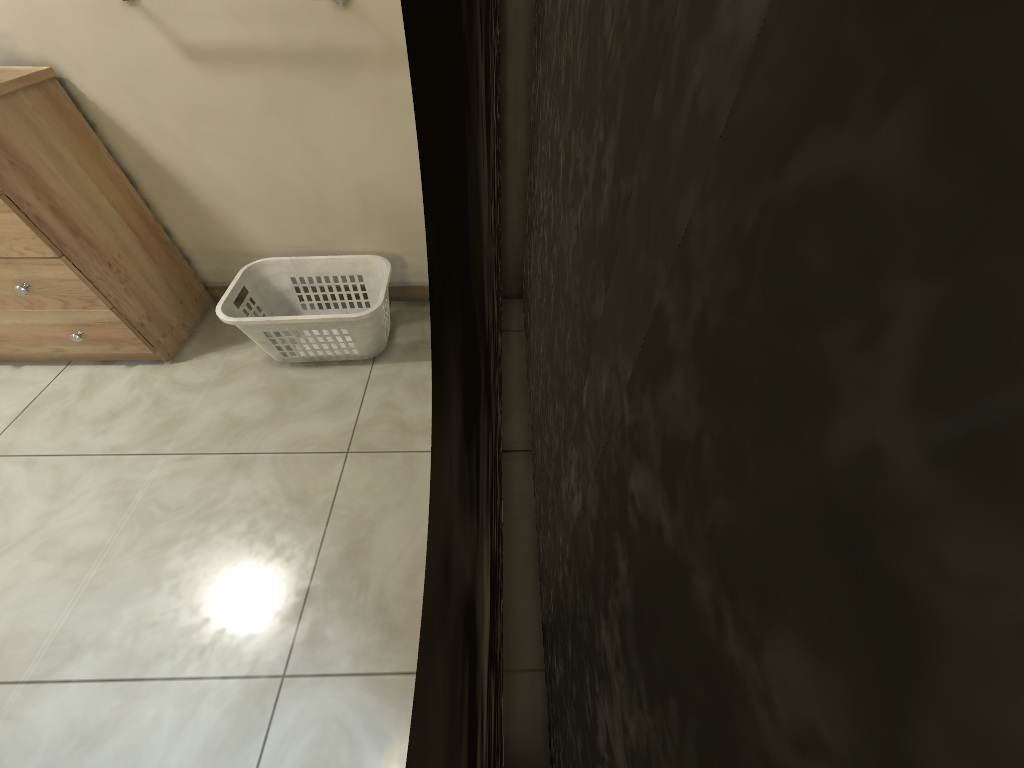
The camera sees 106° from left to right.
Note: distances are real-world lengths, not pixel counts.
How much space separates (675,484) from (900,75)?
0.180 metres

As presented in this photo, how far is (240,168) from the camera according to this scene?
1.380 meters

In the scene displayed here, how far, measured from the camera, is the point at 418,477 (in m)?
1.250

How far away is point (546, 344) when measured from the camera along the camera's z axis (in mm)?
855

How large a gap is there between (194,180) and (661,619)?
6.300 ft

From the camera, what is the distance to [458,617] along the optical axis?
0.030 m

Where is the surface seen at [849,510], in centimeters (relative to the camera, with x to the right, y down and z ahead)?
(9.4, 3.5, 10.8)

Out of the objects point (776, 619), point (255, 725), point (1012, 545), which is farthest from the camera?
point (255, 725)

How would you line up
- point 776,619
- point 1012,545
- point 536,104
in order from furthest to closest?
point 536,104 > point 776,619 > point 1012,545

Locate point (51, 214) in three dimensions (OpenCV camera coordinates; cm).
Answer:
(-136.6, -50.3, 115.3)

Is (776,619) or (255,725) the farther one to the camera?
(255,725)

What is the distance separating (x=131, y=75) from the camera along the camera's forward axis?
117.4 cm

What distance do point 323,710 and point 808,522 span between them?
1.153 m

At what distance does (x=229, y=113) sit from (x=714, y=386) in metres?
1.711

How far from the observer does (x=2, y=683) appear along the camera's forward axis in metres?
0.903

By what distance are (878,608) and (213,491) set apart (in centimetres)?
153.6

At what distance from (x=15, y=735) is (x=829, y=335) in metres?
1.590

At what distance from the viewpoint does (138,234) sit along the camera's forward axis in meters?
1.428

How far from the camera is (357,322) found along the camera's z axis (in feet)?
4.558

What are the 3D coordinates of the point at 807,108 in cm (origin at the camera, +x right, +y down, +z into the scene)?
(9.3, -8.7, 12.2)

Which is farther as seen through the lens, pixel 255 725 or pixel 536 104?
pixel 536 104

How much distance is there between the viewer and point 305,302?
1.688 metres
